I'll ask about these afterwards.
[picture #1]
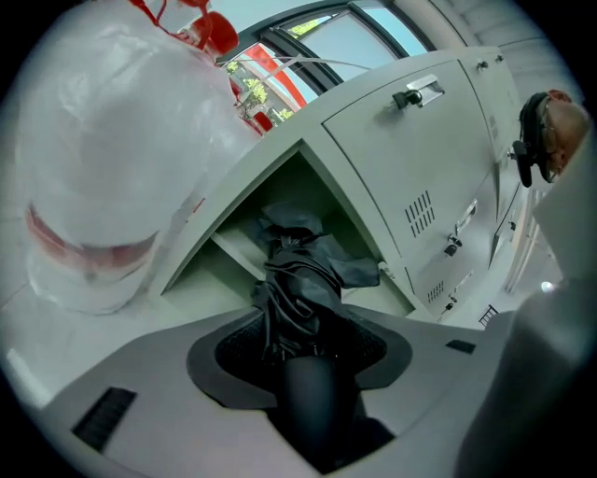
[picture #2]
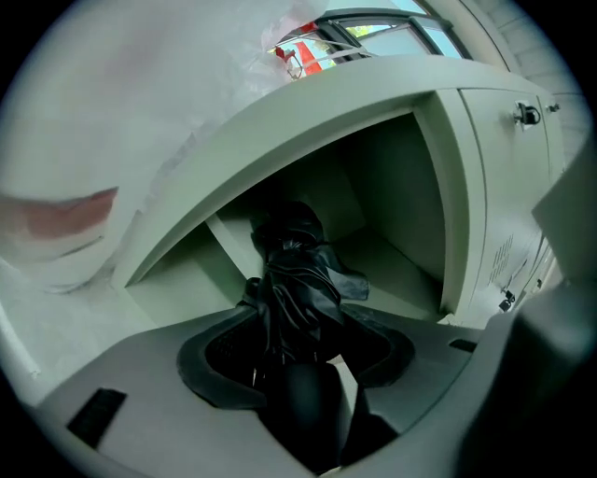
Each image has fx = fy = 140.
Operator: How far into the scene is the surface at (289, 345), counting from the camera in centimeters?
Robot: 9.2 cm
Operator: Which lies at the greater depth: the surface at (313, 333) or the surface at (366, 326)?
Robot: the surface at (313, 333)
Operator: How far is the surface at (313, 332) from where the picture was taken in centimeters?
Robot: 9.1 cm
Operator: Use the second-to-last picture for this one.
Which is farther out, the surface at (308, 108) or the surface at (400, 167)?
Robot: the surface at (400, 167)
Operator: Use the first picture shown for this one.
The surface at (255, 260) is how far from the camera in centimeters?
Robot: 31.5 cm
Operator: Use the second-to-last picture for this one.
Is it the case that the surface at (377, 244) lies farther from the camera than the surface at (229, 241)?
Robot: no
